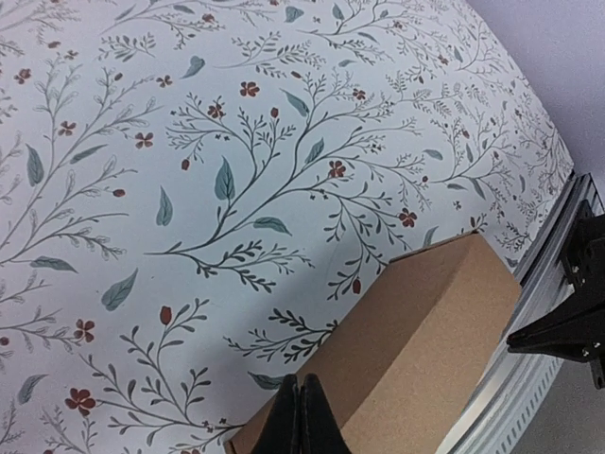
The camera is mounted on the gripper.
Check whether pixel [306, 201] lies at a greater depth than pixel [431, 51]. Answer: no
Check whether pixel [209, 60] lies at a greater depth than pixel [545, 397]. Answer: no
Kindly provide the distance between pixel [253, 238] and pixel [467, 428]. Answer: roughly 25.9 cm
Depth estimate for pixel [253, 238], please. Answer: roughly 21.3 cm
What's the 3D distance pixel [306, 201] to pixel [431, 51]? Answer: roughly 29.2 cm
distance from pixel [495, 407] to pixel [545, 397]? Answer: roughly 11.5 cm
